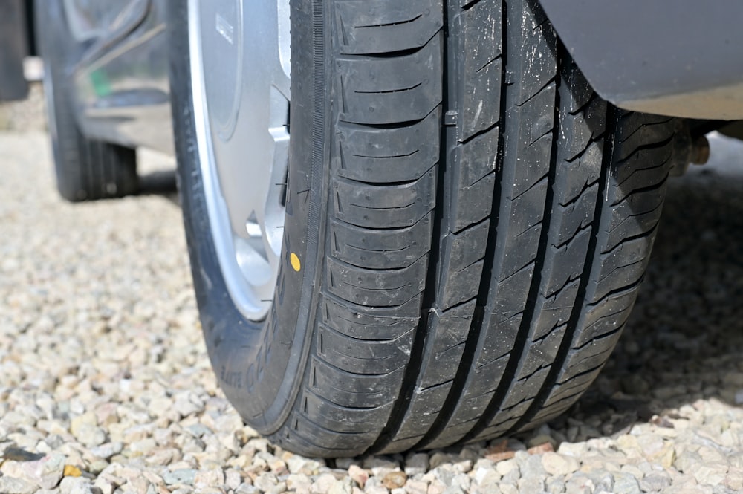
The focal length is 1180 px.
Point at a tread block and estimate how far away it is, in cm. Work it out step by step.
Pixel: (391, 86)
Edge pixels: (339, 102), (441, 72)
Apparent size = √((441 - 339)² + (102 - 72)²) = 106 px
Actual size ≈ 4.0 cm
Depth = focal length · actual size / apparent size = 1180 · 4.0 / 106 = 44.5 cm
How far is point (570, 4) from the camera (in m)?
0.411
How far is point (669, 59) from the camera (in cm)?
39.3
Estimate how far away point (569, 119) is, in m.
0.455
